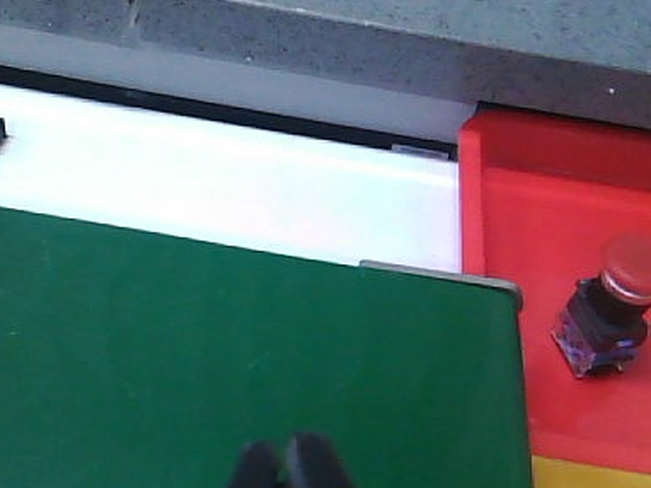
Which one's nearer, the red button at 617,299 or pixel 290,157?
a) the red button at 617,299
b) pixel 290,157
a
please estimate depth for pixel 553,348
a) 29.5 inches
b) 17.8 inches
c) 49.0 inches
b
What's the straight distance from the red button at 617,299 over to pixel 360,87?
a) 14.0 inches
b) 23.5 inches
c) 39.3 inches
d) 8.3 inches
d
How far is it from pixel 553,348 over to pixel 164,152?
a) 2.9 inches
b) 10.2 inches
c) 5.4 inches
b
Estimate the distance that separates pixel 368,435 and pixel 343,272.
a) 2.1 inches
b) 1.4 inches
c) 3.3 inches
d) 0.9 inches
c
